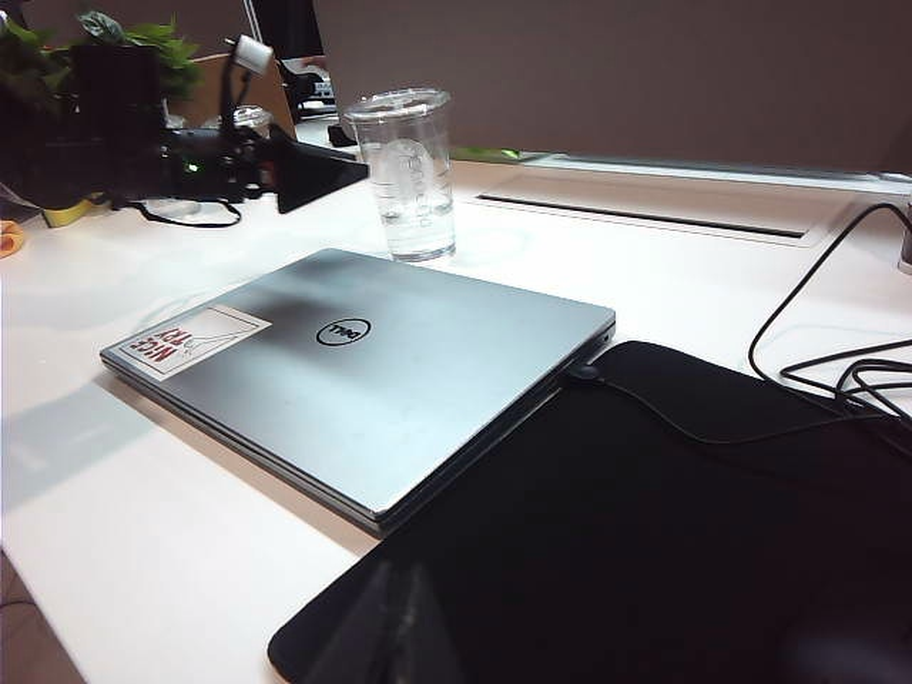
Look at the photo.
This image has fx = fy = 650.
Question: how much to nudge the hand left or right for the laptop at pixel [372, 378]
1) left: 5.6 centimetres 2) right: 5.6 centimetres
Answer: 1

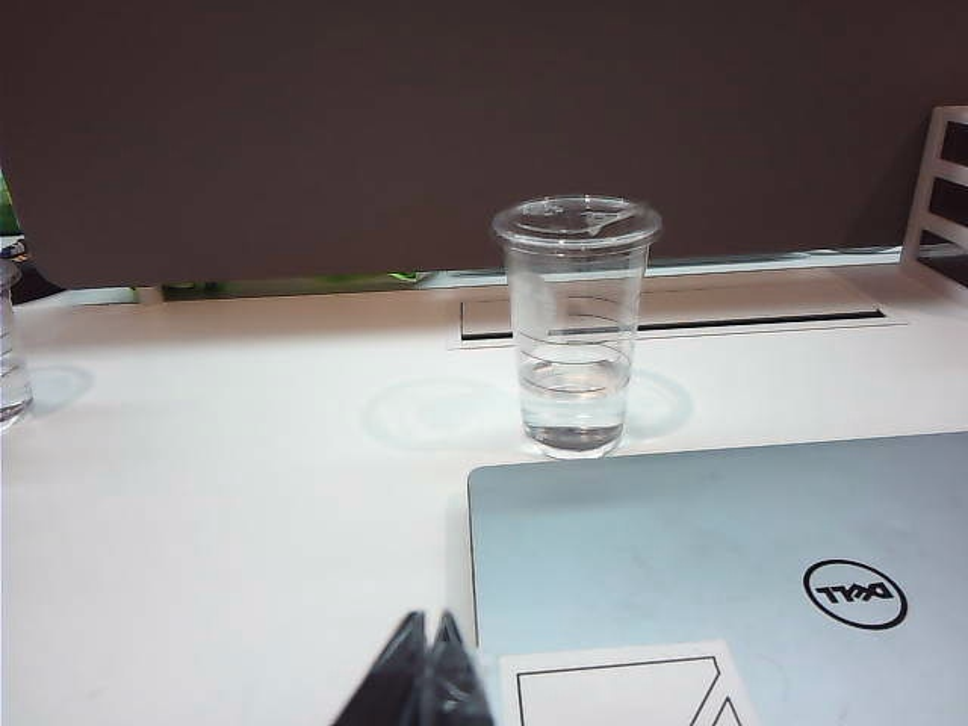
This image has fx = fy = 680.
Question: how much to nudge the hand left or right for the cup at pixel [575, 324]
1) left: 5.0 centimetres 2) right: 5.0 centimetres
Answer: 2

